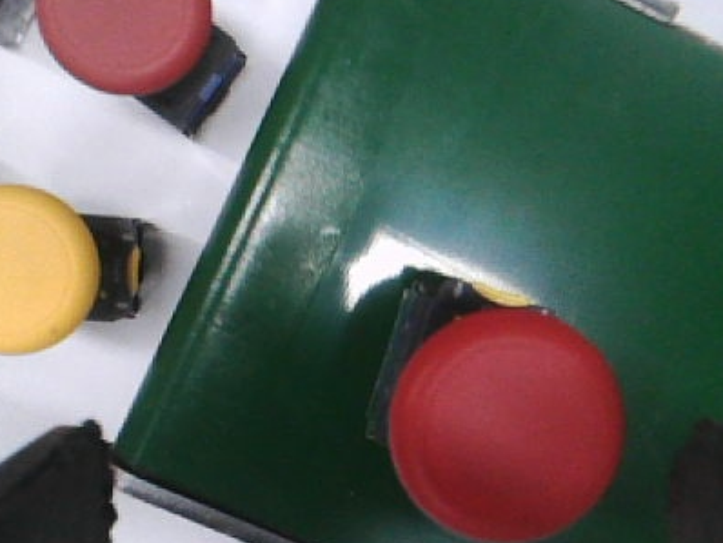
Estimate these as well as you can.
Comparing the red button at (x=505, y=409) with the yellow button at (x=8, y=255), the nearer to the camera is the red button.
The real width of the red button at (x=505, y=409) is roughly 0.039 meters.
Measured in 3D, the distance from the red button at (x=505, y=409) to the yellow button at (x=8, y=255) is 0.121 meters.
